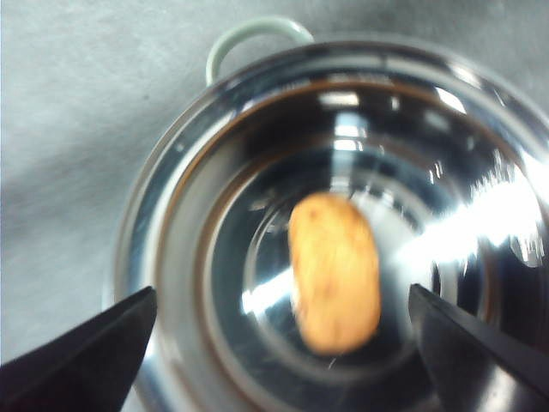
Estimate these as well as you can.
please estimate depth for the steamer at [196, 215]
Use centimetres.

22.8

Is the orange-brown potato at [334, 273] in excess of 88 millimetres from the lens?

yep

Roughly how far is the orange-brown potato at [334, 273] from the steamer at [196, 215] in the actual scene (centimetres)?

8.7

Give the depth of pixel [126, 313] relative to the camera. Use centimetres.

10.4

